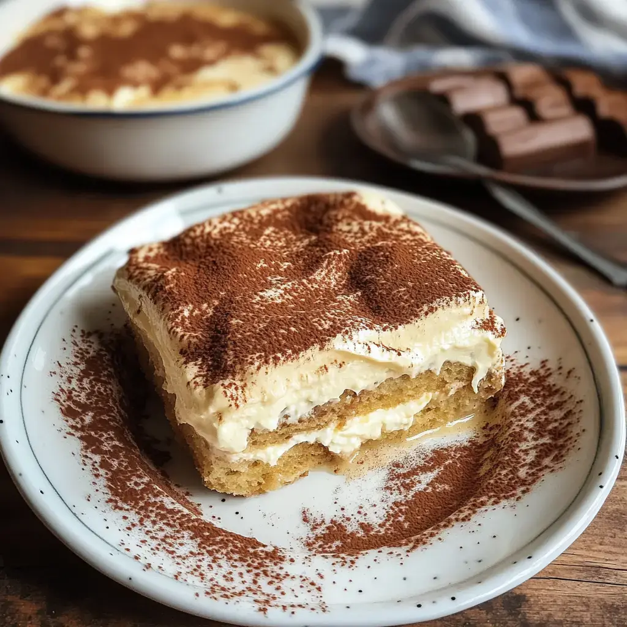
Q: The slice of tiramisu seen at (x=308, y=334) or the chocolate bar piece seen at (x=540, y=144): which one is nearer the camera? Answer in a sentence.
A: Between the slice of tiramisu seen at (x=308, y=334) and the chocolate bar piece seen at (x=540, y=144), the one that comes first in depth is the slice of tiramisu.
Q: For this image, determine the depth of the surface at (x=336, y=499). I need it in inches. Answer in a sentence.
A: From the lens, the surface at (x=336, y=499) is about 11.3 inches away.
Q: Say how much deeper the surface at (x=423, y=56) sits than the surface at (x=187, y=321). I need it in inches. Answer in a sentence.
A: Compared with the surface at (x=187, y=321), the surface at (x=423, y=56) is farther from the lens by 7.8 inches.
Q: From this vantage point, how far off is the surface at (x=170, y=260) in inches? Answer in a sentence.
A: From the viewpoint of this photo, the surface at (x=170, y=260) is 12.1 inches away.
